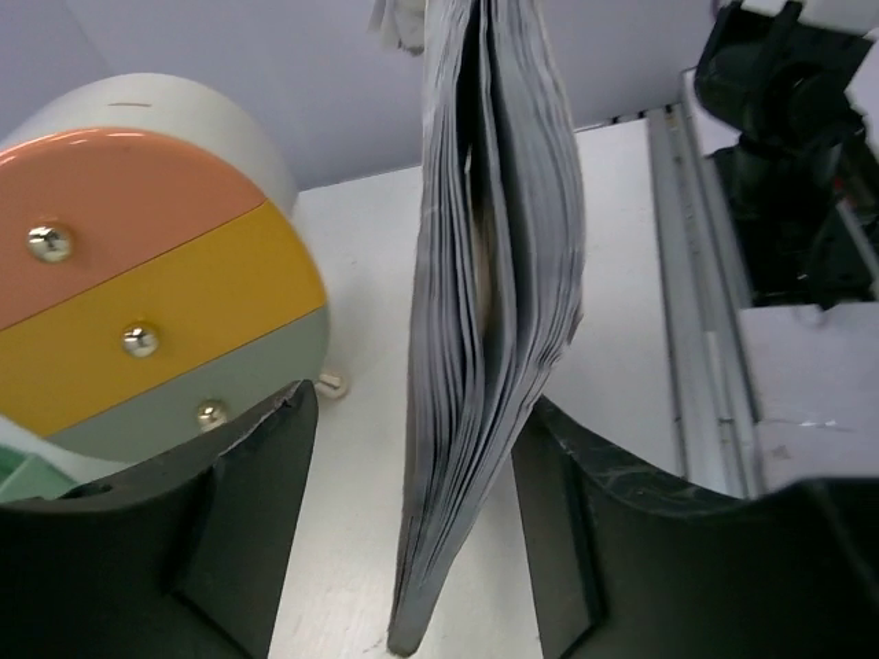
**is the metal ball knob at pixel (50, 243) more right than the gripper fingers
Format: JSON**
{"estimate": false}

**What depth does the camera see the metal ball knob at pixel (50, 243) at? Measure in inches. Format: JSON**
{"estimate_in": 11.2}

**How much lateral travel brings the tool tip in line with the small brass knob at pixel (212, 415)? Measure in inches. Format: JSON Count right as positive.**
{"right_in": -5.8}

**By how much should the gripper move forward to bring its tips level with the small brass knob at pixel (212, 415)? Measure in inches. Format: JSON**
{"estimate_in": 4.4}

